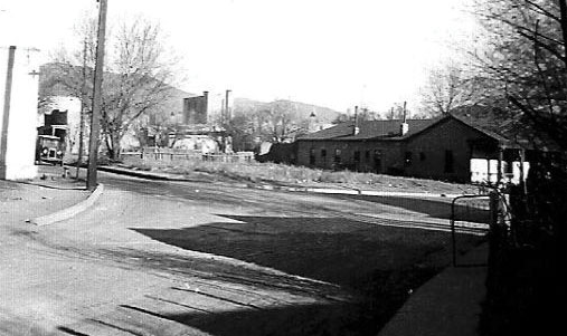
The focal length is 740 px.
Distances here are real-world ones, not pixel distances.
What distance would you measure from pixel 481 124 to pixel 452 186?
118 ft

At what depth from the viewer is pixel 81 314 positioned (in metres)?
7.03

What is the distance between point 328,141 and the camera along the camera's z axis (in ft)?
236

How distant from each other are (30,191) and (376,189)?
21352 mm

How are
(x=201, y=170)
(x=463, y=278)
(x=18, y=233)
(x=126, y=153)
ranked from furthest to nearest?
(x=126, y=153) → (x=201, y=170) → (x=18, y=233) → (x=463, y=278)

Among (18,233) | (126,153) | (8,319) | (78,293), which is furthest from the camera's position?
(126,153)

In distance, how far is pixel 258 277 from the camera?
980cm

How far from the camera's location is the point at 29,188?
21.3 meters

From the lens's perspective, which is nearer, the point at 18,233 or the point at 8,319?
the point at 8,319

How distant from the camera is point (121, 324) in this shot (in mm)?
6716

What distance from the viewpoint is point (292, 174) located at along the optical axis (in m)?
44.1

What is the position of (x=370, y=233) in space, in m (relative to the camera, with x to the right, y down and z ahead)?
(1.91, 1.44, 16.35)

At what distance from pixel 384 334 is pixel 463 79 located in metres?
3.05

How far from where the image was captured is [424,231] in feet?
58.6

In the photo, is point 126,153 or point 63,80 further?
point 126,153

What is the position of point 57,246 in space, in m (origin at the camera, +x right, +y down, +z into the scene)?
(-3.56, 1.24, 11.65)

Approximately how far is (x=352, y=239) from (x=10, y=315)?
356 inches

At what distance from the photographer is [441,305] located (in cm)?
836

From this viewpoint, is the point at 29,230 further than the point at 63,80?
No

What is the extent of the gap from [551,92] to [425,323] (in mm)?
3906

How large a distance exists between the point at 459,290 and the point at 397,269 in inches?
91.3

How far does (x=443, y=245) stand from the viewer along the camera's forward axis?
49.5ft

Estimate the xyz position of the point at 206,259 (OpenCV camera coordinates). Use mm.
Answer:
(-1163, 1381, 11187)
